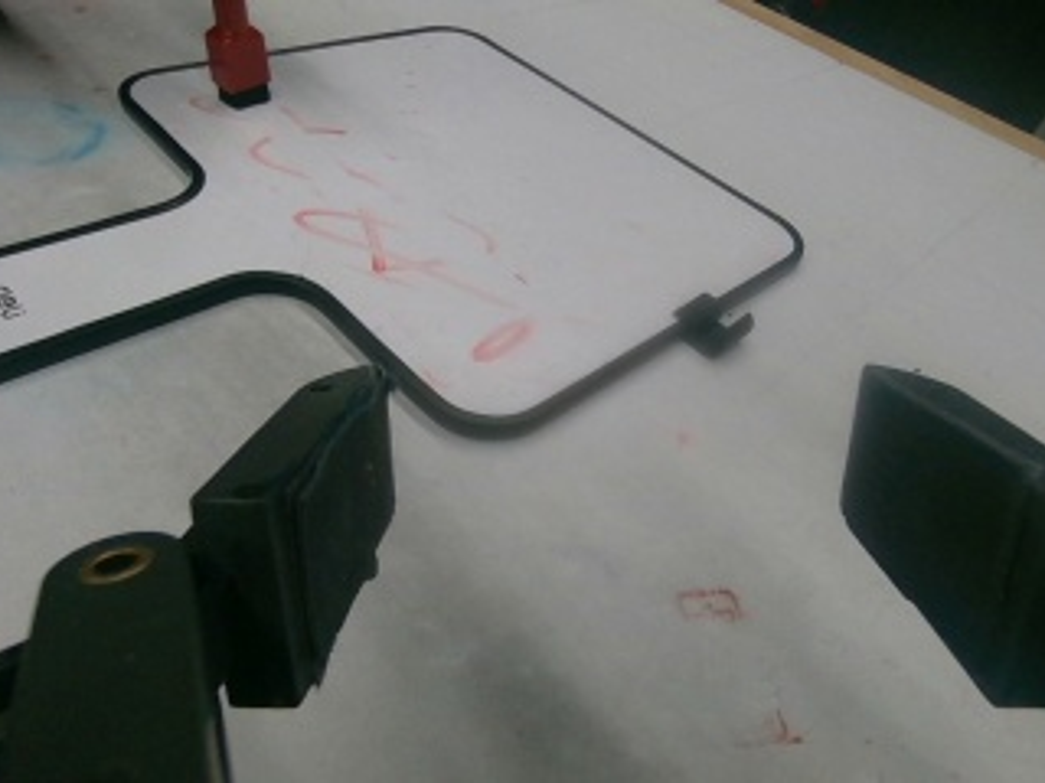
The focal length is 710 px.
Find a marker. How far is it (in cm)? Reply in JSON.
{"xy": [236, 44], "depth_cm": 23.0}
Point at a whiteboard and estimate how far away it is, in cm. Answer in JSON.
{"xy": [432, 197], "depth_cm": 22.9}
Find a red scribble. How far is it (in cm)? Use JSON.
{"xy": [511, 334], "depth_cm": 19.1}
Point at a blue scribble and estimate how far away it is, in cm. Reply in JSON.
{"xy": [17, 132], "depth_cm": 22.0}
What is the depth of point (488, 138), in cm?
26.4
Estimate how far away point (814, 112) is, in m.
0.352
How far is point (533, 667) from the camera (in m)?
0.135
